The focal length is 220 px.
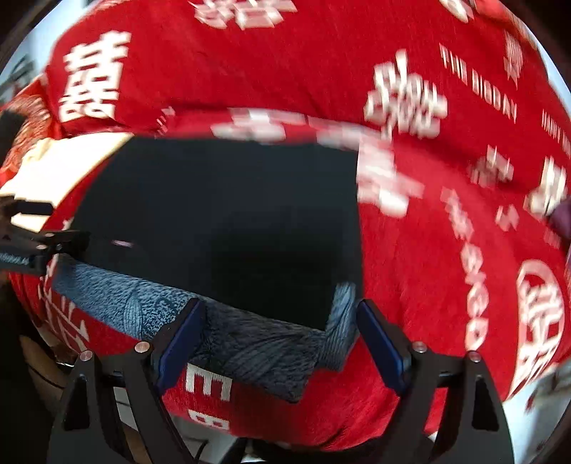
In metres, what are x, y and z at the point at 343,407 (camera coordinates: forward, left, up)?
(0.133, -0.050, -0.133)

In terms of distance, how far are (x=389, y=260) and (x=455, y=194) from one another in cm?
26.4

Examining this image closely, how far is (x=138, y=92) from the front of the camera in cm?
38.3

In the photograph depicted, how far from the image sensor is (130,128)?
17.14 inches

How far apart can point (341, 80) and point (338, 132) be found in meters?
0.118

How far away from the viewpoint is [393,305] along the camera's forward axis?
0.171 metres

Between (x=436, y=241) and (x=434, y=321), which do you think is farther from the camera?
(x=436, y=241)

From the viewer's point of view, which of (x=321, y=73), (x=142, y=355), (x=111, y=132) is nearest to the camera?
(x=142, y=355)

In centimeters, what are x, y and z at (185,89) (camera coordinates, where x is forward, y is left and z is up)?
(38.9, 22.5, 36.4)

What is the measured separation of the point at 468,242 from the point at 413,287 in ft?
0.495

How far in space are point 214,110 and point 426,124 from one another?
49.3 cm

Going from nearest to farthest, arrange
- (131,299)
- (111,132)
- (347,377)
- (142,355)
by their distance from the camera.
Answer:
1. (142,355)
2. (131,299)
3. (347,377)
4. (111,132)

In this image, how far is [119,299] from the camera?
11.8 cm

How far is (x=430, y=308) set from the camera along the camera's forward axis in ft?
0.551

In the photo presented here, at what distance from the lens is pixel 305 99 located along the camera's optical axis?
1.277ft

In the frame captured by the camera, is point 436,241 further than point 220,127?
No

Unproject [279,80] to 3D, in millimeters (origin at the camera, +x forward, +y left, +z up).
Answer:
(361, 2, 334)

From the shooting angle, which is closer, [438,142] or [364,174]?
[364,174]

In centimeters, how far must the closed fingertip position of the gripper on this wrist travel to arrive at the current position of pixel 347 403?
10.6

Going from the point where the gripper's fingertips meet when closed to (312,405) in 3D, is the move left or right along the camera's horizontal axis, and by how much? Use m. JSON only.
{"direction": "right", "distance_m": 0.025}

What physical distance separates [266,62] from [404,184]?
359 mm

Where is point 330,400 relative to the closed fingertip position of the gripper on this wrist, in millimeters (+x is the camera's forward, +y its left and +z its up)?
(8, -39, -90)

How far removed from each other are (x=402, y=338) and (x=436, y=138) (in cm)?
51.8

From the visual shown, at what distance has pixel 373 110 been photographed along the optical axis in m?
0.371

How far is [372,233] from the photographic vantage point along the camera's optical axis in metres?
0.215

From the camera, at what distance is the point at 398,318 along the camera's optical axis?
0.164 metres

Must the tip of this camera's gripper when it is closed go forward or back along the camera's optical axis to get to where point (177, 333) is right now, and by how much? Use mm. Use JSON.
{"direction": "back", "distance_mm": 49}
